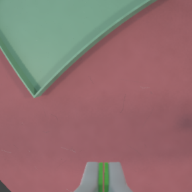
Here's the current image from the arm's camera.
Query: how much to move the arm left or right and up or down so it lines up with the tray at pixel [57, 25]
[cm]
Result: left: 5.4 cm, up: 11.0 cm
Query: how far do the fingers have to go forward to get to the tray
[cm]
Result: around 10.3 cm
